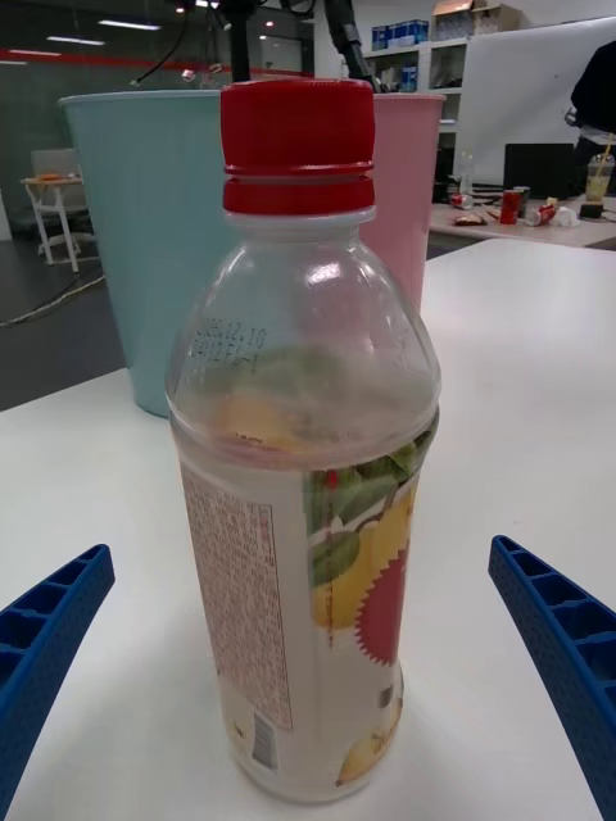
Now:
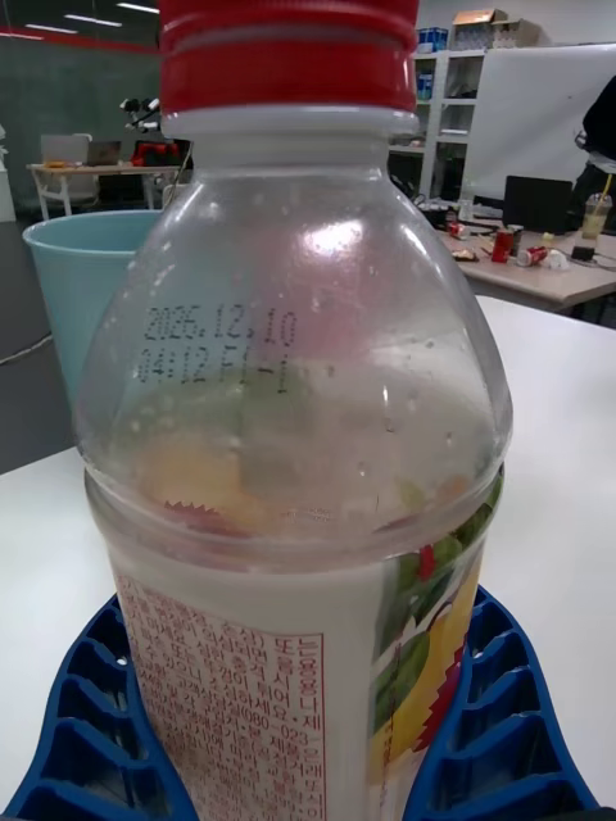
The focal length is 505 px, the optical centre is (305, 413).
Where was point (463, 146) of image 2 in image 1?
[452, 136]
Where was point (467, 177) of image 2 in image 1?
[458, 165]
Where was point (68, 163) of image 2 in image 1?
[61, 175]
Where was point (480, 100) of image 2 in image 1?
[466, 87]
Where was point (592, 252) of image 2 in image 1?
[600, 208]
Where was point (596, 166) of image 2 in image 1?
[588, 139]
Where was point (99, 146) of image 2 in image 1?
hidden
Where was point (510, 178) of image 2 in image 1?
[509, 147]
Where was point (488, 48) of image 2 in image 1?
[470, 35]
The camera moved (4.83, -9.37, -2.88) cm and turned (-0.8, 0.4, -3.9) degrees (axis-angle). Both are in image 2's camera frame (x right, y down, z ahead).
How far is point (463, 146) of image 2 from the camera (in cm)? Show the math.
Match in image 1: (452, 136)
Lens distortion: small
Without the rotation = (452, 136) rotated by (0.8, -0.4, 3.9) degrees = (468, 138)
Disparity in y = 138 - 146 = -8 px, too small to triangulate
Depth by eye: about 662.4 cm
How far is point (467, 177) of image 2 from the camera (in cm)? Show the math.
Match in image 1: (458, 165)
Lens distortion: small
Without the rotation = (458, 165) rotated by (0.8, -0.4, 3.9) degrees = (472, 168)
Disparity in y = 168 - 177 = -9 px, too small to triangulate
Depth by eye: about 605.5 cm
